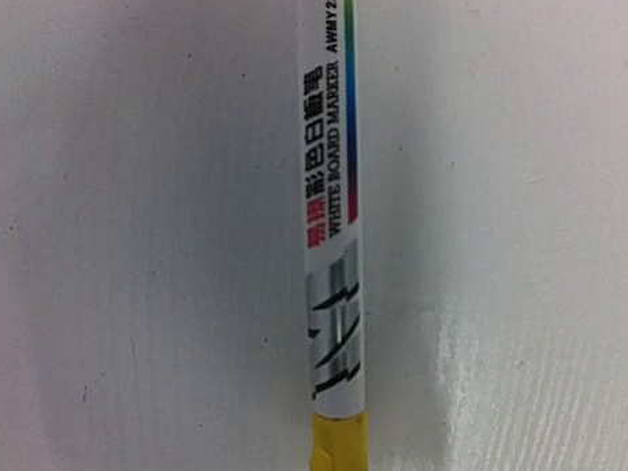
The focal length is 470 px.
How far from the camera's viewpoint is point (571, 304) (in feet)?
0.34

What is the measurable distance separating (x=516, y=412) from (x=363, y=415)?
4.7 centimetres

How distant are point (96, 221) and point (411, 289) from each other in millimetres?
76

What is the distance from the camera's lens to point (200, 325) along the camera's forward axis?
0.10 metres

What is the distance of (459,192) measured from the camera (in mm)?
102

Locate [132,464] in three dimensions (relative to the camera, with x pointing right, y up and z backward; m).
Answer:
(-0.049, -0.059, -0.106)

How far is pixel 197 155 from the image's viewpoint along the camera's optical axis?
10.3cm

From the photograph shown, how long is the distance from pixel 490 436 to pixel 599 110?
8.8 centimetres

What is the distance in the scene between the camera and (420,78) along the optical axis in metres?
0.10

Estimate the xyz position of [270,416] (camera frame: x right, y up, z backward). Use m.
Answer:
(-0.011, -0.043, -0.105)

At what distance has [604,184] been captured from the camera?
10.1 centimetres

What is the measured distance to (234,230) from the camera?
104 mm

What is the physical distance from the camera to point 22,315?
10.5 centimetres

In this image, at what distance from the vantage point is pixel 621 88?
0.328 ft

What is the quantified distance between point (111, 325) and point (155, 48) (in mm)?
67

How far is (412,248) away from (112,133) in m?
0.07

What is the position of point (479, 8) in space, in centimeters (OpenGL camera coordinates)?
(4.0, 5.6, -10.0)

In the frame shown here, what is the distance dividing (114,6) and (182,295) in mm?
75
